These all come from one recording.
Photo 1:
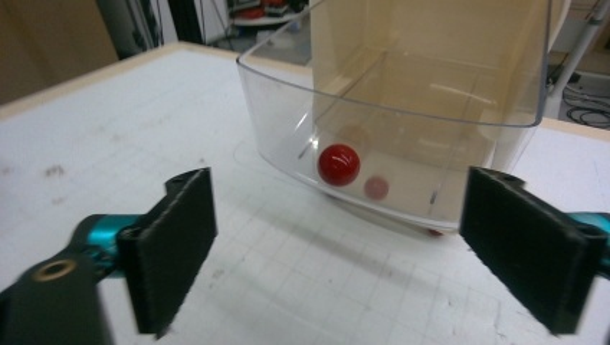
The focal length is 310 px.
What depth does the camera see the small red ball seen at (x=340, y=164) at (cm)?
12.0 centimetres.
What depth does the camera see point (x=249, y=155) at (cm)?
33.9 centimetres.
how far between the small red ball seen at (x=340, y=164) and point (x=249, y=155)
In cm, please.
23.1 centimetres.
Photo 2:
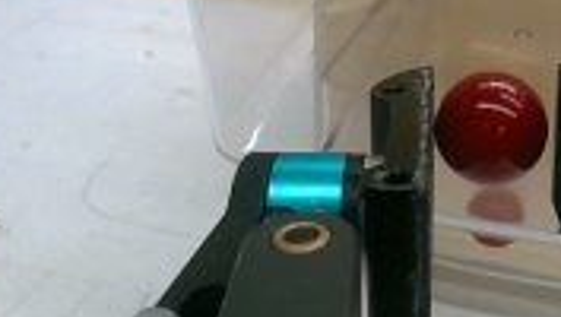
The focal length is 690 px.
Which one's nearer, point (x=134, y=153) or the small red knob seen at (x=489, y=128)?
The small red knob seen at (x=489, y=128).
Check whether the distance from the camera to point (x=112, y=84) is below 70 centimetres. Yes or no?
Yes.
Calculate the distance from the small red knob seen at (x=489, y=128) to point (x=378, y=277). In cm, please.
3.6 centimetres.
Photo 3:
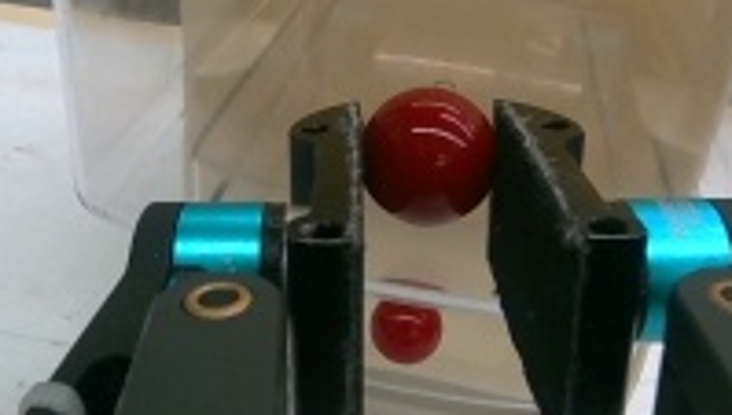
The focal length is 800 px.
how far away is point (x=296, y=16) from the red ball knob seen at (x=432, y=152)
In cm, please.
2.9 centimetres.
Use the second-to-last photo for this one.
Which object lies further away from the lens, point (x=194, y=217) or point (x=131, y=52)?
Point (x=131, y=52).
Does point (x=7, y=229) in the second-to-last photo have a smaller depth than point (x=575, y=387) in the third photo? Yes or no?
No.
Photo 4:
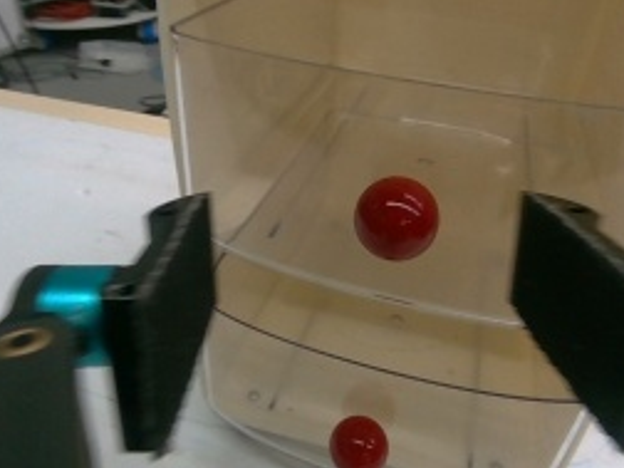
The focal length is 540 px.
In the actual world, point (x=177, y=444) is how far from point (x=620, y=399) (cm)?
18.0 centimetres.
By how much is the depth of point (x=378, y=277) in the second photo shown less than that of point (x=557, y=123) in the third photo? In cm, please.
2.5 centimetres.
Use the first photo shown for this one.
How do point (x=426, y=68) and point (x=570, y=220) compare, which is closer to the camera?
Point (x=570, y=220).
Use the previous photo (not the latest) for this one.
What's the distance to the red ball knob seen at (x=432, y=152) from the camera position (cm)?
10.8 centimetres.
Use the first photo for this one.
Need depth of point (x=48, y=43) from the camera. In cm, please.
142.4 centimetres.
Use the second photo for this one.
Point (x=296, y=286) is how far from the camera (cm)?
6.3 centimetres.
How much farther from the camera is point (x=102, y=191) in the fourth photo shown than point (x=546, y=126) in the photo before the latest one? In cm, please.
25.5 centimetres.
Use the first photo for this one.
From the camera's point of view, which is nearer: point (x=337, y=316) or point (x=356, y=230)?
Point (x=337, y=316).
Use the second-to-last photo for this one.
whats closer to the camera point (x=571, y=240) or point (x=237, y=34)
Point (x=571, y=240).
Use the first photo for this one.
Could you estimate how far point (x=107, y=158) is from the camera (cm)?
34.4 centimetres.
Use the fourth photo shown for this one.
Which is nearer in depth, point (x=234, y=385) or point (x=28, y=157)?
Point (x=234, y=385).
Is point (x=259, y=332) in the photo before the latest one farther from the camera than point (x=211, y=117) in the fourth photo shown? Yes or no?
No.
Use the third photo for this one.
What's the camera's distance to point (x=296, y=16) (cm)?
11.6 centimetres.
